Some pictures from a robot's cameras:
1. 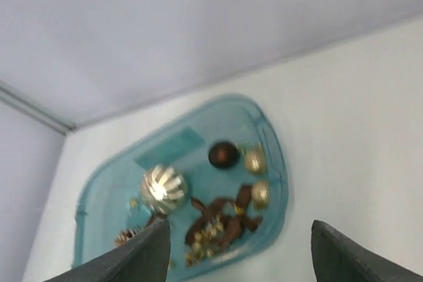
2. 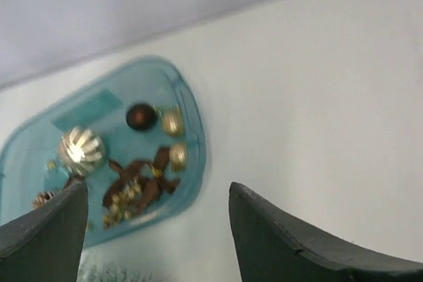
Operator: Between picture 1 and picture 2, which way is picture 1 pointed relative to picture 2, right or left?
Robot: left
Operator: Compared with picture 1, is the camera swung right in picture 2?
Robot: yes
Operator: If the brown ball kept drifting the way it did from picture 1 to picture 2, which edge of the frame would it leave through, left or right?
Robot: left
